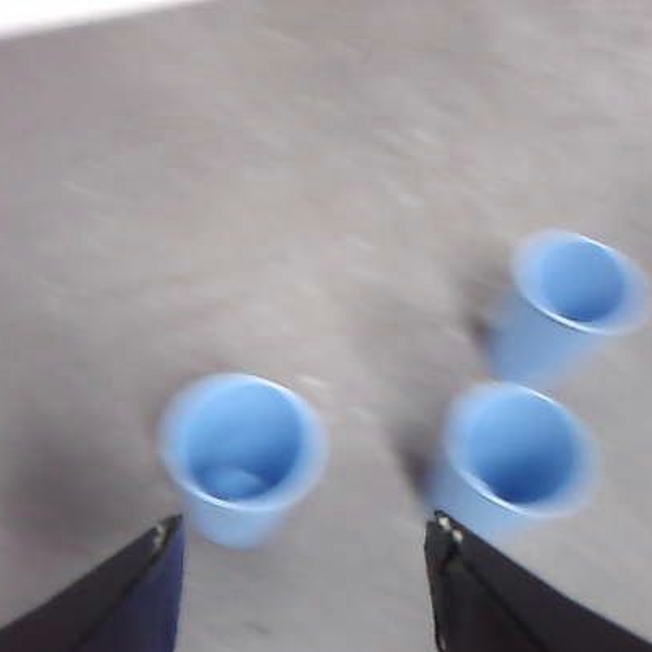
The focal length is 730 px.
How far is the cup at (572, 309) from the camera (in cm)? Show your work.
Real size ≈ 11.8 cm
Opposite edges: (547, 385), (596, 241)
Apparent size = sqrt((596 - 547)^2 + (385 - 241)^2) = 152 px
Distance from the camera = focal length * real size / apparent size = 730 * 11.8 / 152 = 56.7 cm
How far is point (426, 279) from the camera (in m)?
0.635
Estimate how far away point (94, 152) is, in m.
0.660
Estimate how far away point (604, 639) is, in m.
0.087
